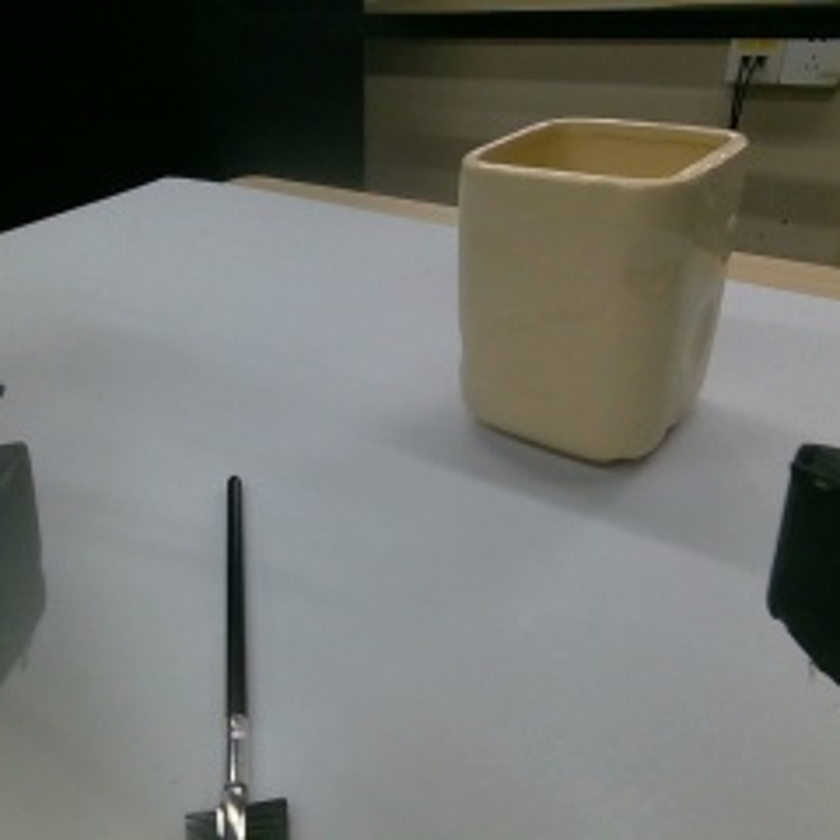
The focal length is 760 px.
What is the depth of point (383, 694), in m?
0.211
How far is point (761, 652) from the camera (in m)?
0.210
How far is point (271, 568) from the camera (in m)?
0.258
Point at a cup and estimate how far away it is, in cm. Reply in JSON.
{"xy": [596, 197], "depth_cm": 23.5}
